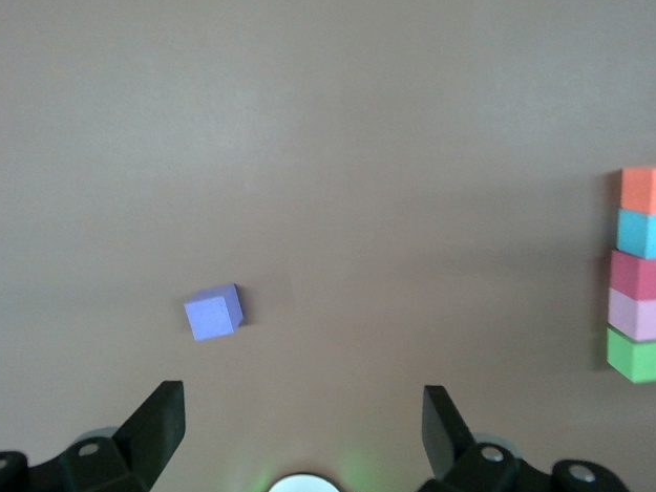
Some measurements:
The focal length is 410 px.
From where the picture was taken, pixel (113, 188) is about 61.6 centimetres away.
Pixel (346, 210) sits 60.7 centimetres from the camera.
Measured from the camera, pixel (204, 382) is 68.1 centimetres away.
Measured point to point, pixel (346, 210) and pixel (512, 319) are 31.2 centimetres apart.
